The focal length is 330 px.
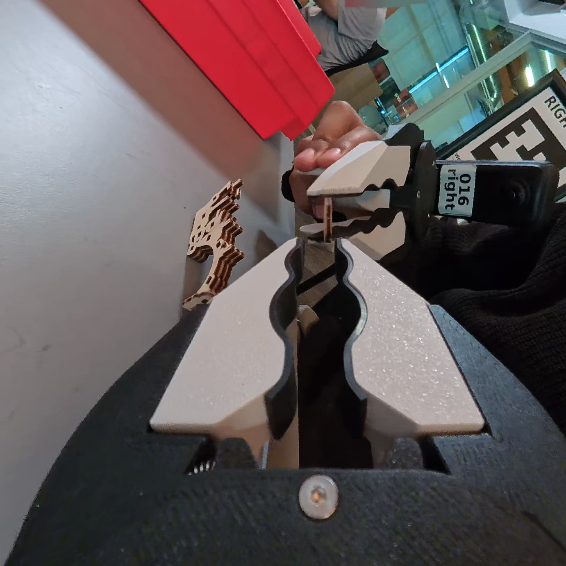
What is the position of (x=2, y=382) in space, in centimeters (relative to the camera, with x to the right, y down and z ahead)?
(-8.5, 3.0, 11.6)

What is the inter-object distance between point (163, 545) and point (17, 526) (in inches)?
3.29

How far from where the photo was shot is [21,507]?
0.106m

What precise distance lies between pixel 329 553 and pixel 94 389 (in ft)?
0.380

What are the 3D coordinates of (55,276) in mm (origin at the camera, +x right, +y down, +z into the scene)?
(-87, -3, 142)

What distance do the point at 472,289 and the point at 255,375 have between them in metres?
0.362

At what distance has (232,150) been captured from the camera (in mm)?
321

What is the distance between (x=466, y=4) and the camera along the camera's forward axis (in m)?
4.200

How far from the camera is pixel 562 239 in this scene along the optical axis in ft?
0.921

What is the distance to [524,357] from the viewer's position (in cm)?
24.4

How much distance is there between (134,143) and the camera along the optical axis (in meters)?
0.216

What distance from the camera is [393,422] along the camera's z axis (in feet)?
0.214

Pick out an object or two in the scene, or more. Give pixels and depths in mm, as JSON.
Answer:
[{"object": "framed marker board", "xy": [527, 142], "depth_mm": 663}, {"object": "layered wooden model", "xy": [216, 240], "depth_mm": 185}]

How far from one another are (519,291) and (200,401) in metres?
0.328

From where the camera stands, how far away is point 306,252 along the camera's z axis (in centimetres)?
178.6
